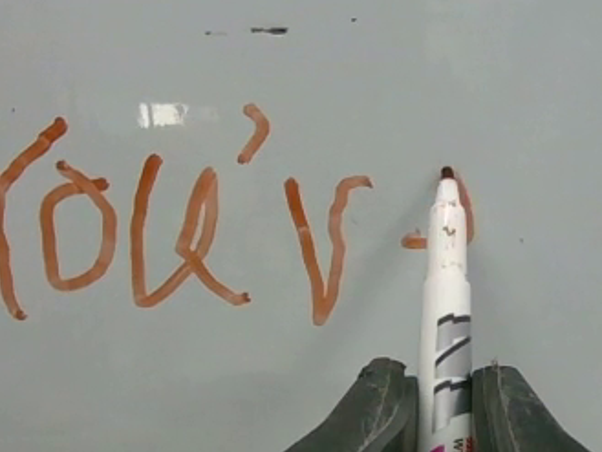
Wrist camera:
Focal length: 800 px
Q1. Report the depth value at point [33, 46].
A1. 171 millimetres

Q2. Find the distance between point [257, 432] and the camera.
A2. 204 millimetres

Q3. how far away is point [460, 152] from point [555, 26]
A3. 33 millimetres

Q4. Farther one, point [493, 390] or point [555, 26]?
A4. point [555, 26]

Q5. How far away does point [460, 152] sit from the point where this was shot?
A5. 173 millimetres

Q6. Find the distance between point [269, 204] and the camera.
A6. 180 millimetres

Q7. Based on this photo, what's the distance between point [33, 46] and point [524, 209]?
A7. 107 millimetres

